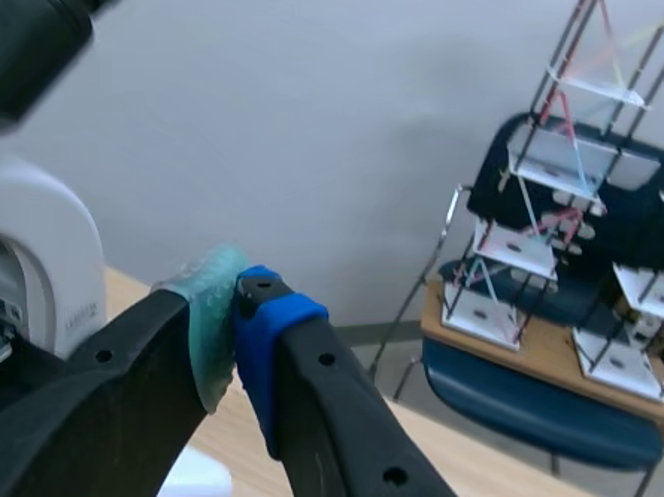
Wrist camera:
Measured from the camera, point [437, 155] is 1.39 m away.
In camera coordinates, point [151, 203] has a depth of 1.39 m.
In the comparison between point [237, 332] and point [615, 320], the closer to the camera is point [237, 332].
In the comparison between point [257, 124] and point [275, 293], the closer to the camera is point [275, 293].
In this image, the depth of point [155, 84] is roughly 1.24 m.
